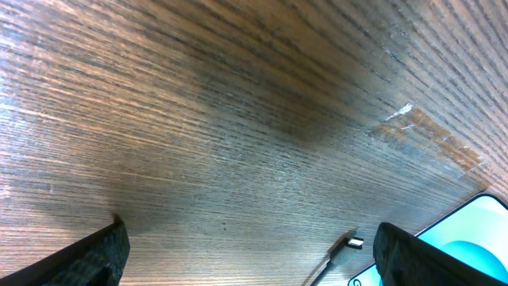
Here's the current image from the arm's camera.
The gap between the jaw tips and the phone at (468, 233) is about 17cm.
